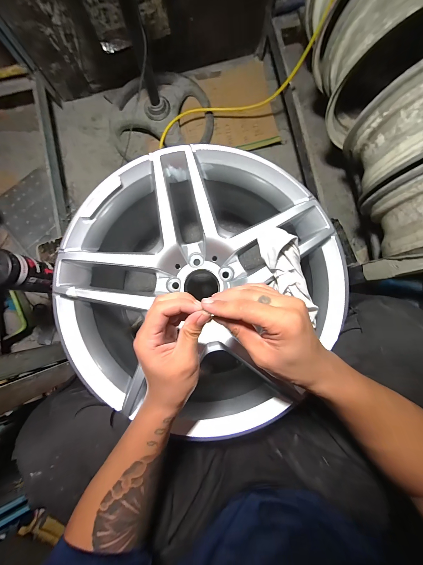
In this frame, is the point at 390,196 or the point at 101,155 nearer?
the point at 390,196

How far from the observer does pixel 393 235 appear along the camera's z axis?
0.55 m

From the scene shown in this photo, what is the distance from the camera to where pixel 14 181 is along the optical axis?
931 millimetres

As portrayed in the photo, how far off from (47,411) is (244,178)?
497 mm

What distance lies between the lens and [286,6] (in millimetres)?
810

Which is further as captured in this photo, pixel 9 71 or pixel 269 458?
pixel 9 71

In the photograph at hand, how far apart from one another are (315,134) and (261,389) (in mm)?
1019

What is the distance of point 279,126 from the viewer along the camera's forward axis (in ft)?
3.09

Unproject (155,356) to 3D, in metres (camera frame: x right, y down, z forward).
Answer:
(-0.057, 0.075, 0.229)

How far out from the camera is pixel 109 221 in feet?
1.42

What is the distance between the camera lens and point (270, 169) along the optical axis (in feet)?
1.37

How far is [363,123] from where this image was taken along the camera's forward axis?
1.801 feet

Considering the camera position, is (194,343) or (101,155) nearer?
(194,343)

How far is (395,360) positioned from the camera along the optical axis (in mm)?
286

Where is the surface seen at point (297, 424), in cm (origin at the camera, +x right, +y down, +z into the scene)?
(15.5, 25.4, 40.0)

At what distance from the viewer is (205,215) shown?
1.325ft

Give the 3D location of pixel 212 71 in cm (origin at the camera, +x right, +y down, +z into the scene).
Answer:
(0.4, -89.0, 94.6)

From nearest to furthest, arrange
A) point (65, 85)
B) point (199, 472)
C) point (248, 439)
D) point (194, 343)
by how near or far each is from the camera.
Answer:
point (194, 343), point (199, 472), point (248, 439), point (65, 85)

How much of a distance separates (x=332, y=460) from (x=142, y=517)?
0.28 metres

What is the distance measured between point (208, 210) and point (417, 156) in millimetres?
440

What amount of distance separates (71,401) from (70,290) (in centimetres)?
17.7

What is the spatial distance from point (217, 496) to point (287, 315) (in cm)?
40.5

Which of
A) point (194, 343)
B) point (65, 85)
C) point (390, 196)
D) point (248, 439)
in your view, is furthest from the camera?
point (65, 85)
